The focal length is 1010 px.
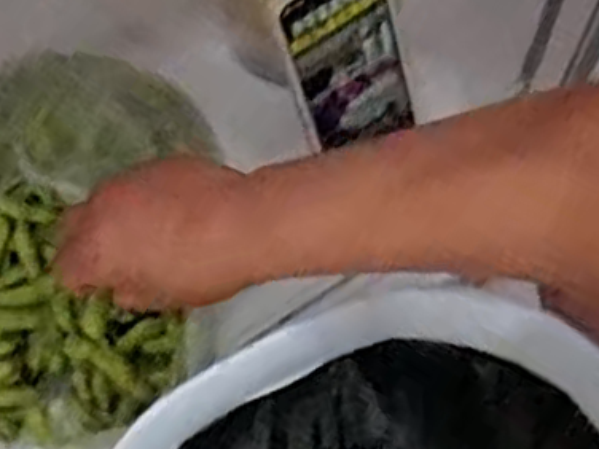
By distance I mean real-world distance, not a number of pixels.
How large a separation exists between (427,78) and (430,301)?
27.4cm

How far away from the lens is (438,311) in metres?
0.473

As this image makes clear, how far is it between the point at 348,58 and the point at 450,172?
265 mm

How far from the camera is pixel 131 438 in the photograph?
17.80 inches

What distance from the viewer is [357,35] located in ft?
2.016

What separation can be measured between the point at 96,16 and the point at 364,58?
0.302 m

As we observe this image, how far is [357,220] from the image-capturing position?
15.71 inches

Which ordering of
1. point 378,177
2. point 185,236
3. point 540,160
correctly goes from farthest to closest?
point 185,236
point 378,177
point 540,160

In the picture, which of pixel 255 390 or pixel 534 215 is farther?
pixel 255 390

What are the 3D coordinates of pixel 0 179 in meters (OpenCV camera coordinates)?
(-0.188, -0.029, 0.630)

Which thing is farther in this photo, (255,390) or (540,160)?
(255,390)

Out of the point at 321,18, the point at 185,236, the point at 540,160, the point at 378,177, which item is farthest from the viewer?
the point at 321,18

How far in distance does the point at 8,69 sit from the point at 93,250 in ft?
0.633

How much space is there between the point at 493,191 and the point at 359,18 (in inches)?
10.37

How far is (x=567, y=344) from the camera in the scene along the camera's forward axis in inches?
18.15

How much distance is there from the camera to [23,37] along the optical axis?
84.0cm

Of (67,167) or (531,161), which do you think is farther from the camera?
(67,167)

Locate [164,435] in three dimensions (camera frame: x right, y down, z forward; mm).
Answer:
(-61, 95, 457)

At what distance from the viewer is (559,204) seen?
0.355 meters

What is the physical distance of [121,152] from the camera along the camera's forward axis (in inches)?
23.45

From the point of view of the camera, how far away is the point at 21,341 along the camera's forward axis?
0.617 meters

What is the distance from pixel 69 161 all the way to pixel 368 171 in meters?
0.264

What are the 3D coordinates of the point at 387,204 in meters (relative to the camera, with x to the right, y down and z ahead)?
(0.034, -0.008, 0.390)
